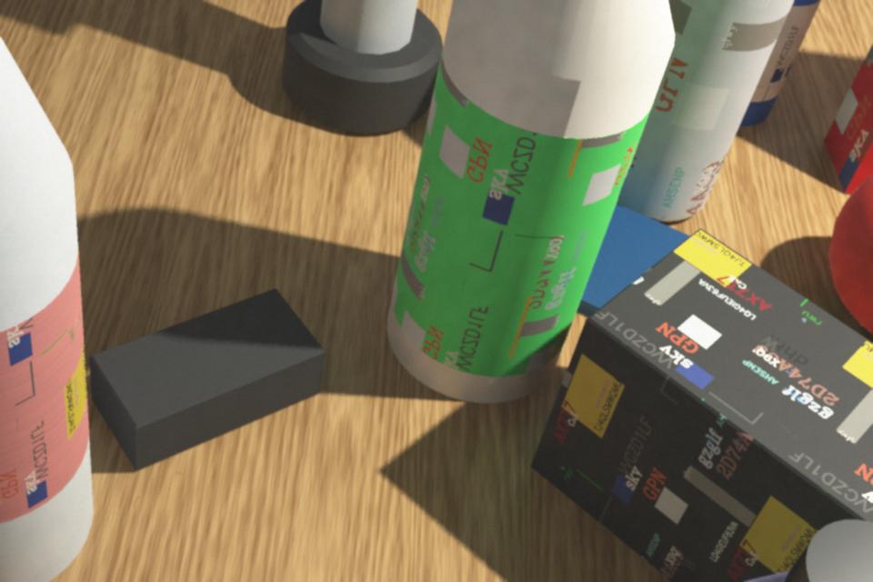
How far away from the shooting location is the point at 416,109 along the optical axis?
1.755 ft

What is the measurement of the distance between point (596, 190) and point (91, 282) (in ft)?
0.637

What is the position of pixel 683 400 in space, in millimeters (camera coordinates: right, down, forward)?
(73, 32, 355)

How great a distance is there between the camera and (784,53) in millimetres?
559

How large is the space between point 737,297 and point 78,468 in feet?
0.680

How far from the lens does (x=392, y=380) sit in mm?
438

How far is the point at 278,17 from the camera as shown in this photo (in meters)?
0.586

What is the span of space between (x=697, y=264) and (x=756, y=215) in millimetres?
162

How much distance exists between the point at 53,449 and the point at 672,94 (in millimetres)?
277

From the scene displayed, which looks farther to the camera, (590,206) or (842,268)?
(842,268)

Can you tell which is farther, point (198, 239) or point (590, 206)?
point (198, 239)

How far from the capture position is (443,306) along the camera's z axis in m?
0.410

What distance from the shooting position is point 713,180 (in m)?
0.517

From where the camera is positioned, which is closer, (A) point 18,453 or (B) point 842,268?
(A) point 18,453

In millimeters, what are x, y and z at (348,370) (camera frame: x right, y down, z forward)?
(-32, 29, 438)

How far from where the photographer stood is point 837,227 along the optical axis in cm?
48.3

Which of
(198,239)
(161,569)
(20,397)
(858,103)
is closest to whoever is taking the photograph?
(20,397)

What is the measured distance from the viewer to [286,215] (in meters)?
0.489

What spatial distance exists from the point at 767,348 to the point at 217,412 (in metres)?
0.177

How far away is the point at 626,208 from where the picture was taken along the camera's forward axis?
0.519 meters

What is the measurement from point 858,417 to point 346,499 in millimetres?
163

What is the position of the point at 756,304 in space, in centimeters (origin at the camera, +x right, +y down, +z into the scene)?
(10.2, 0.4, 38.3)

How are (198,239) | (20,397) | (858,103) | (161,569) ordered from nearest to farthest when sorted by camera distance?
1. (20,397)
2. (161,569)
3. (198,239)
4. (858,103)
